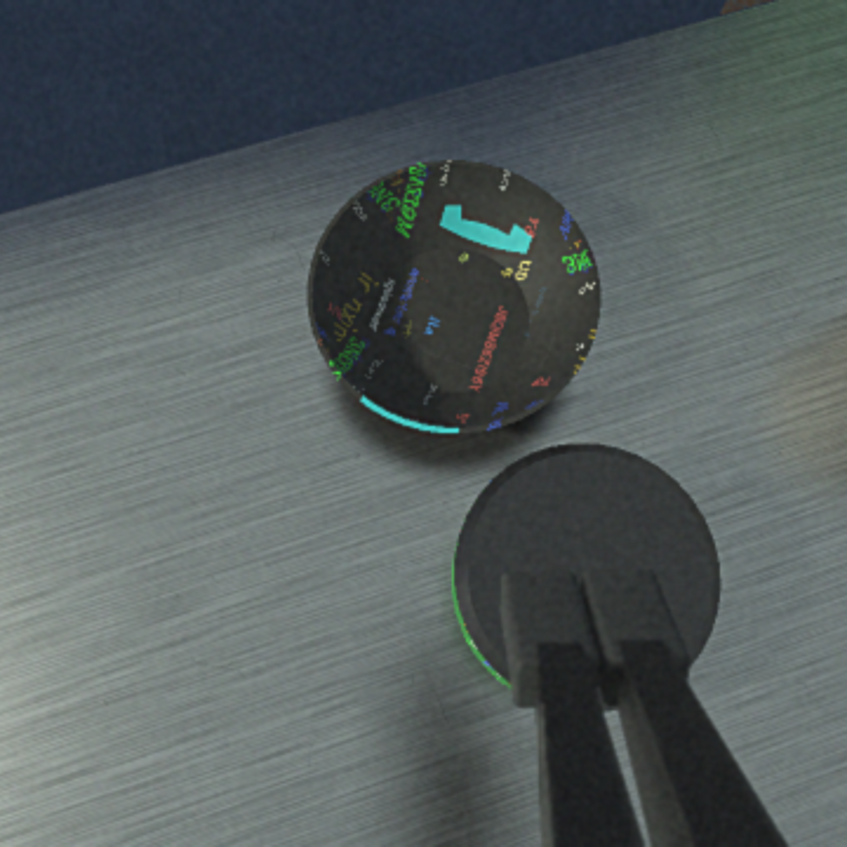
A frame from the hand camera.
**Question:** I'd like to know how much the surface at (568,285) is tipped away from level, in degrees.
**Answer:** Around 51°.

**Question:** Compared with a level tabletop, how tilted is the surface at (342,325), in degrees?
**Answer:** Around 49°.

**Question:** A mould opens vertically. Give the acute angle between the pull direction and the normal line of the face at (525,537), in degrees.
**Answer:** Around 0°.

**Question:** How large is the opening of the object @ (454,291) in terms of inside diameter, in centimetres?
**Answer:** Around 10 cm.

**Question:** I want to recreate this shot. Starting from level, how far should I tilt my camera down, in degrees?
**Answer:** Around 75°.

